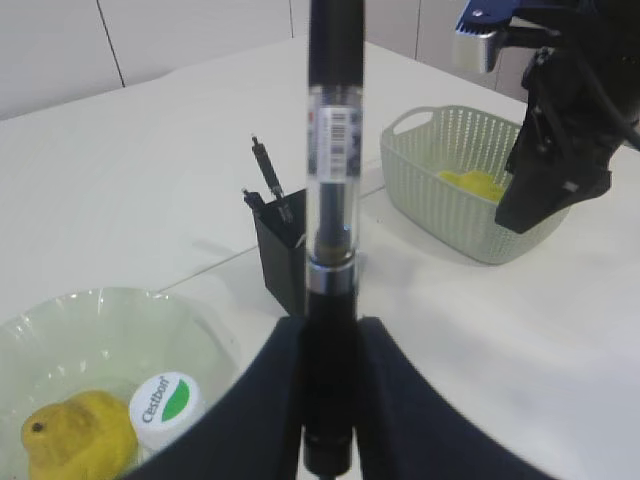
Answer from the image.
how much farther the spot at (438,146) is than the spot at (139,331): 20.7 centimetres.
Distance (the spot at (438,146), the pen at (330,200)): 59.5 centimetres.
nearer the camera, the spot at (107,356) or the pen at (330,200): The pen at (330,200).
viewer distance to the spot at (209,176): 71.6 centimetres.
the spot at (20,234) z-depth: 63.2 centimetres.
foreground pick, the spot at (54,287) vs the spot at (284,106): The spot at (54,287).
